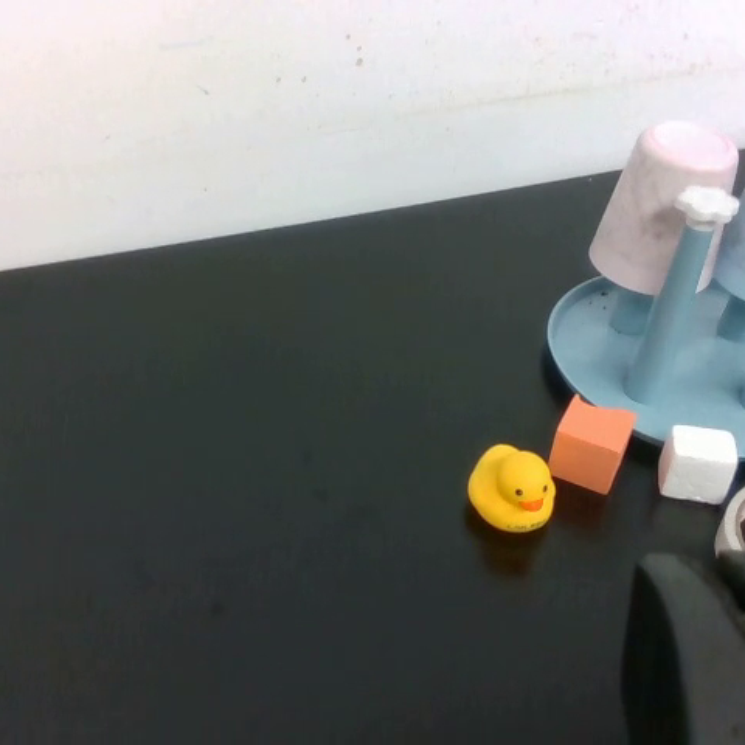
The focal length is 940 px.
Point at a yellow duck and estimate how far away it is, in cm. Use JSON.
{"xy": [511, 488], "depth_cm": 50.8}
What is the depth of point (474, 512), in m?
0.532
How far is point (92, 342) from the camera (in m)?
0.631
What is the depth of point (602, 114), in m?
0.849
